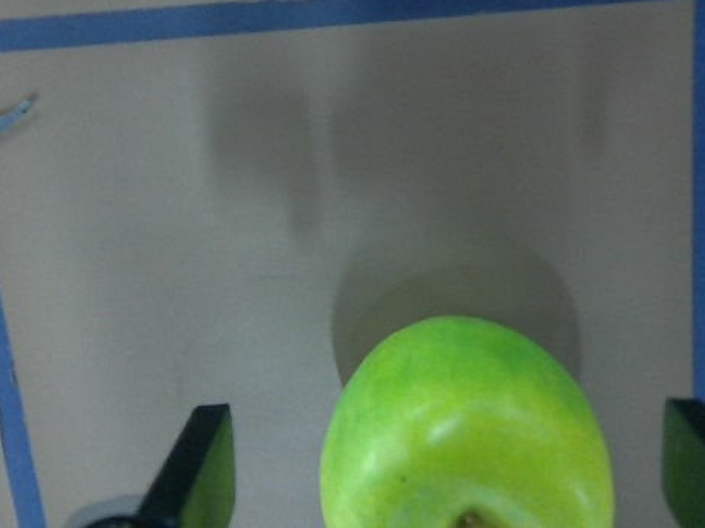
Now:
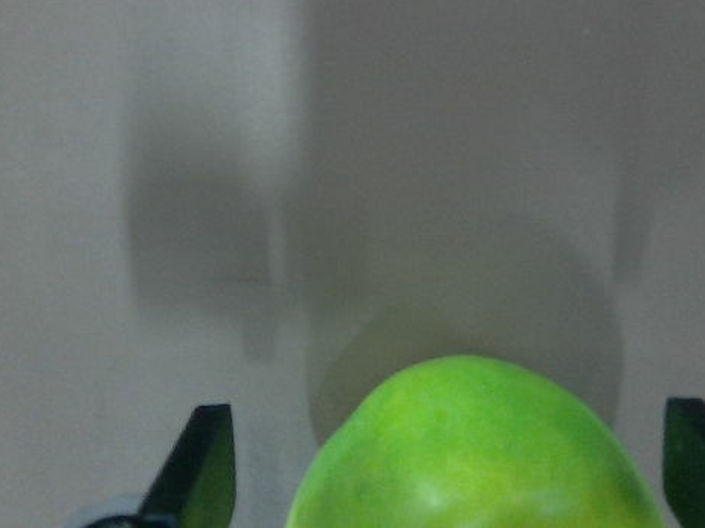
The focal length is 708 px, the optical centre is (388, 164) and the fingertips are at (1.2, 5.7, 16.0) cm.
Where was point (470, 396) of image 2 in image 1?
[430, 342]
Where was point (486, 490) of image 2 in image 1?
[438, 405]
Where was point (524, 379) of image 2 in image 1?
[475, 326]
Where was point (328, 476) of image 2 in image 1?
[340, 413]
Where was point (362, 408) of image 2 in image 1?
[362, 364]
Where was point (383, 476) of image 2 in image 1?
[371, 405]
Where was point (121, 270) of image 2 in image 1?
[192, 276]
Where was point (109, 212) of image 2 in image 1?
[186, 233]
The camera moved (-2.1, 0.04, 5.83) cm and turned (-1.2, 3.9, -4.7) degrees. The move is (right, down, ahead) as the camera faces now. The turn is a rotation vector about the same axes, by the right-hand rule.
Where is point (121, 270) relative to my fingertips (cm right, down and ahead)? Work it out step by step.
In image 1: (192, 276)
Lens distortion: small
Corrected for the turn = (192, 276) rotated by (1.2, -3.9, 4.7) degrees = (132, 244)
Disparity in y = 244 − 270 = -26 px
Pixels from centre = 244 − 164 = 80 px
Depth = (focal length × move down − pixels from centre × move ahead) ÷ disparity = (708 × 0.04 − 80 × 5.83) ÷ (-26) = (28.32 − 466.4) ÷ (-26) = -438.08 ÷ (-26) = 16.8 cm
Right of the camera = (x − centre x) × depth ÷ focal length = (121 − 388) × 16.8 ÷ 708 = -6.3 cm
Down from the camera = (y − centre y) × depth ÷ focal length = (270 − 164) × 16.8 ÷ 708 = 2.5 cm
From the fingertips = (right, down, depth) − fingertips = (-6.3, 2.5, 16.8) − (1.2, 5.7, 16.0) = (-7.5, -3.2, 0.8) cm
Between the fingers? no
